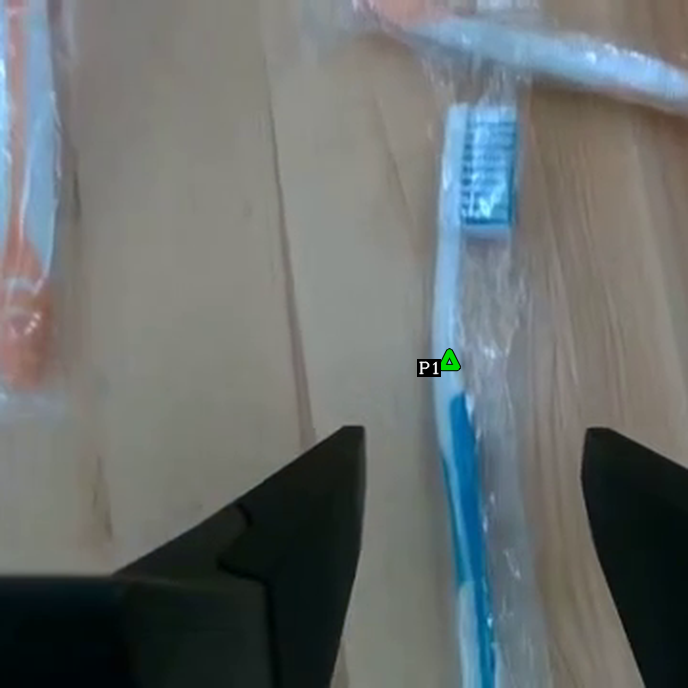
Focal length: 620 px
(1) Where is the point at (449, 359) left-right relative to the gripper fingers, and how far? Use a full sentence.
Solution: The lateral move that lines the hand up with the point at (449, 359) is 0.003 meters left.
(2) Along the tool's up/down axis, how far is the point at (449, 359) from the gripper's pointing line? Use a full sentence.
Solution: On the wrist cam picture, the point at (449, 359) is away from where the fingers aim, vertically, by 0.004 meters up.
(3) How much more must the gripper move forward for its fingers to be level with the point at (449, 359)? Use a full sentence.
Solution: Moving straight along its axis, the tool tip reaches the level of the point at (449, 359) after 0.033 meters.
